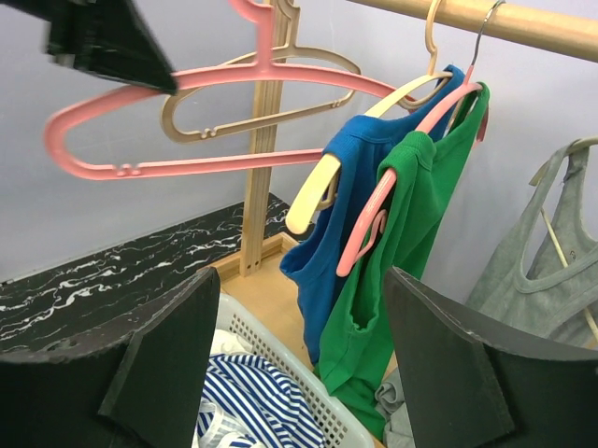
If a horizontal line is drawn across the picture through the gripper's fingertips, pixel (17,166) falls above it.
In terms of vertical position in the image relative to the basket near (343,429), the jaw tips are further up.
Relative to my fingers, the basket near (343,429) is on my right.
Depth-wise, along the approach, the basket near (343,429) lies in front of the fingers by 2.4 centimeters.
